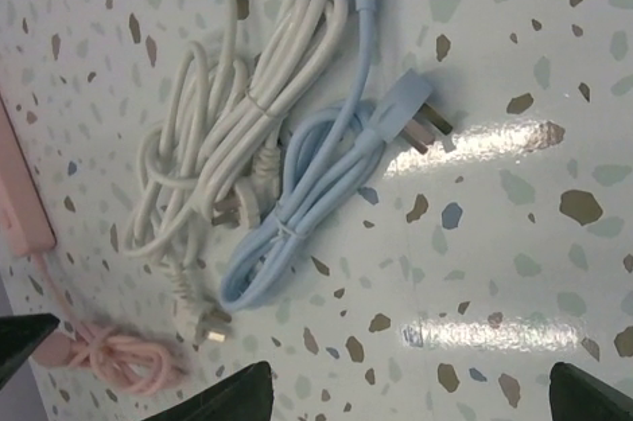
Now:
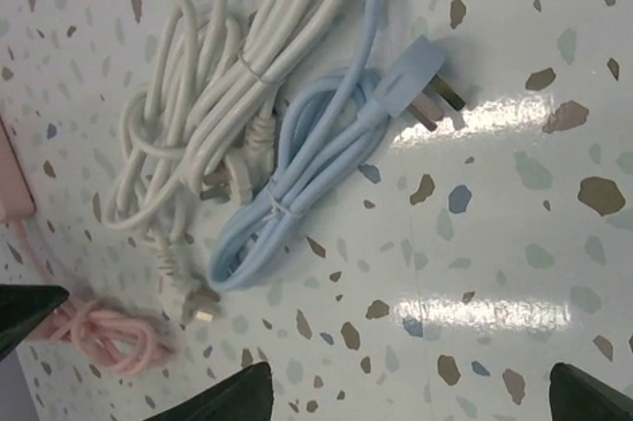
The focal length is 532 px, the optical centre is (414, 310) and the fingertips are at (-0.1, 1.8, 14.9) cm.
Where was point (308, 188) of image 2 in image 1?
[311, 211]
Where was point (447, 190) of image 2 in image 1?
[440, 208]
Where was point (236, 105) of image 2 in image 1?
[244, 137]
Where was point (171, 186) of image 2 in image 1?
[185, 214]
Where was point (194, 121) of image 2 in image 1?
[206, 153]
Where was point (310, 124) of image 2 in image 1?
[312, 152]
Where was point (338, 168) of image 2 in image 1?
[339, 191]
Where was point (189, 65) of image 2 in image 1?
[200, 102]
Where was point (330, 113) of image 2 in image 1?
[330, 141]
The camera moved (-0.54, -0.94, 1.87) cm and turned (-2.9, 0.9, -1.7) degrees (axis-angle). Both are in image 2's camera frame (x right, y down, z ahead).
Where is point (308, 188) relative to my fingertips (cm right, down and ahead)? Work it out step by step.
In image 1: (311, 211)
Lens distortion: small
With the camera's turn undone = (311, 211) rotated by (2.9, -0.9, 1.7) degrees = (305, 179)
Disparity in y = 179 − 188 = -9 px, too small to triangulate
Depth ≈ 29.6 cm
Right of the camera = (x − centre x) × depth / focal length = (308 − 414) × 29.6 / 532 = -5.9 cm
Down from the camera = (y − centre y) × depth / focal length = (188 − 310) × 29.6 / 532 = -6.8 cm
Offset = (right, down, depth) − fingertips = (-5.9, -6.8, 29.6) − (-0.1, 1.8, 14.9) = (-5.8, -8.6, 14.7) cm
Would the fingertips close on that exact spot? no
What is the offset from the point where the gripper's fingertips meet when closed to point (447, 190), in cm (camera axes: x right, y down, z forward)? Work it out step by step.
In image 1: (440, 208)
Lens distortion: small
With the camera's turn undone = (440, 208) rotated by (2.9, -0.9, 1.7) degrees = (435, 181)
Disparity in x = 435 − 447 = -12 px
Pixels from centre = 435 − 414 = 21 px
Depth = (focal length × move right − pixels from centre × move ahead) / disparity = (532 × (-0.54) − 21 × 1.87) / (-12) = (-287.28 − 39.27) / (-12) = -326.55 / (-12) = 27.2 cm
Right of the camera = (x − centre x) × depth / focal length = (447 − 414) × 27.2 / 532 = 1.7 cm
Down from the camera = (y − centre y) × depth / focal length = (190 − 310) × 27.2 / 532 = -6.1 cm
Offset = (right, down, depth) − fingertips = (1.7, -6.1, 27.2) − (-0.1, 1.8, 14.9) = (1.8, -7.9, 12.3) cm
Would the fingertips close on that exact spot? no
